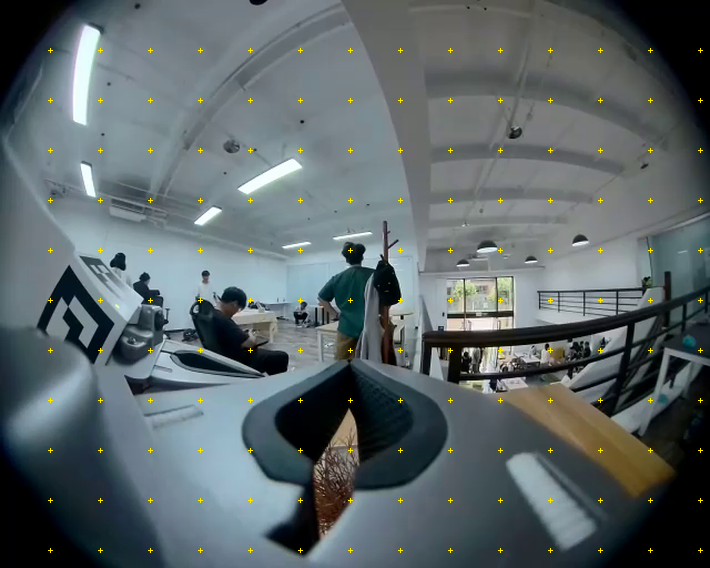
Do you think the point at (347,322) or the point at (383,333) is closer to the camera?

point at (383,333)

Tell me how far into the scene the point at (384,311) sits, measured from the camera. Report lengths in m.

1.145

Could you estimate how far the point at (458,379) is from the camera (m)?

0.749

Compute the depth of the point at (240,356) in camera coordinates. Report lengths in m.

1.225

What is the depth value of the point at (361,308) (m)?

1.500

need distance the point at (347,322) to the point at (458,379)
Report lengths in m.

1.005

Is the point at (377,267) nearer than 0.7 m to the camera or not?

No

